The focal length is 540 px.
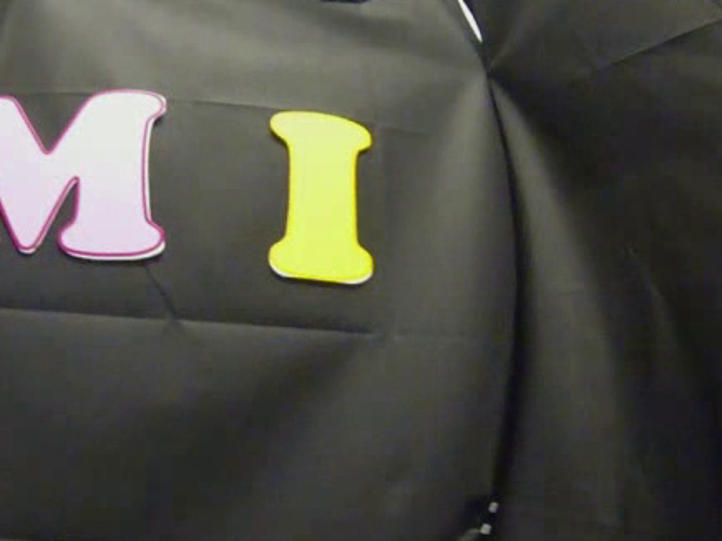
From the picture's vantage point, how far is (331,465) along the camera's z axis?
27.16 inches

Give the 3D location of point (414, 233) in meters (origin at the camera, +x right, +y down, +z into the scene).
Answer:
(0.083, -0.065, 0.831)

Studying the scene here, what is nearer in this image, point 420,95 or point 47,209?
point 47,209

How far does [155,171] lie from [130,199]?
0.201 feet

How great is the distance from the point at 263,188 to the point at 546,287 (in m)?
0.470

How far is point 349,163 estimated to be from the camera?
82.2 centimetres

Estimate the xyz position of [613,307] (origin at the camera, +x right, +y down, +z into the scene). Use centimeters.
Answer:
(38.5, 4.3, 75.4)

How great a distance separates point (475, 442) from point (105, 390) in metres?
0.553

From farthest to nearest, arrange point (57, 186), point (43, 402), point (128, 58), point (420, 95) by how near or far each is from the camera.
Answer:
point (420, 95)
point (128, 58)
point (57, 186)
point (43, 402)

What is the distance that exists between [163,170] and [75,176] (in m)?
0.124

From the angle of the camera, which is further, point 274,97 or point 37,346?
point 274,97

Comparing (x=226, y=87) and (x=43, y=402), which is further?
(x=226, y=87)

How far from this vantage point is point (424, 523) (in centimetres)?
73.2

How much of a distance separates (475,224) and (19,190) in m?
0.685

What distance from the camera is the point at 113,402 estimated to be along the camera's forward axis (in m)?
0.604

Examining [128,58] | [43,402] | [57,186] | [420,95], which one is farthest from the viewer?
[420,95]

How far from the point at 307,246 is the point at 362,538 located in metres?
0.475

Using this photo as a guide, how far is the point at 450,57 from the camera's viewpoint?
38.78 inches

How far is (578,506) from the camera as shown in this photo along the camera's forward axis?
0.701 m

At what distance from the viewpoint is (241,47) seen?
32.68 inches

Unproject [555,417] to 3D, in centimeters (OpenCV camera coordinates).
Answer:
(31.6, 23.4, 78.3)

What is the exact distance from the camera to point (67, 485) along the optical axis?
551 mm

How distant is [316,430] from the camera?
69.4 centimetres
